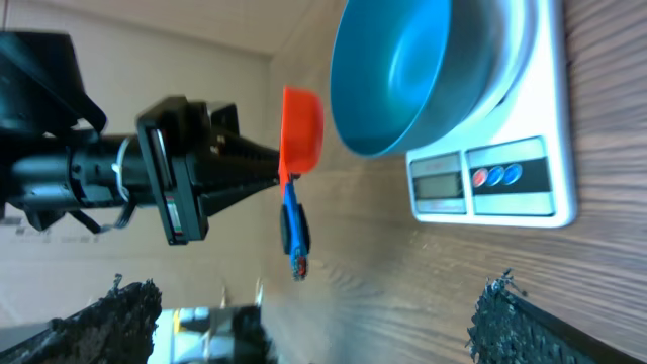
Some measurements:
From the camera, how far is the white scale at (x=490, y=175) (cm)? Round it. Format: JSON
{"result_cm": 26}
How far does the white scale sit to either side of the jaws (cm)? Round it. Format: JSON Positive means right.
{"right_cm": 13}
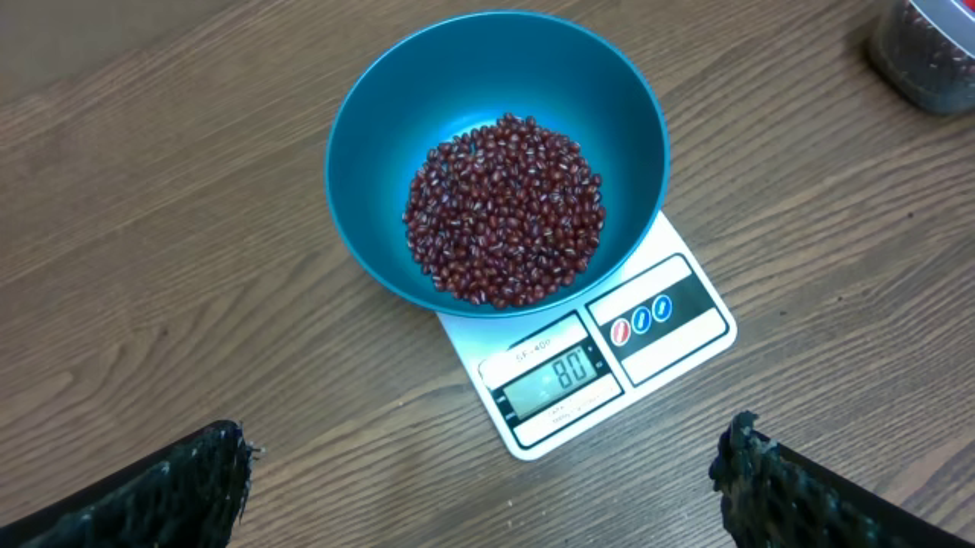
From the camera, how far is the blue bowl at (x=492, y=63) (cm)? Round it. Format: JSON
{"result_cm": 29}
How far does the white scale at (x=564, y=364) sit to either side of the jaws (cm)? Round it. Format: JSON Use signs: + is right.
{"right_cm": 4}
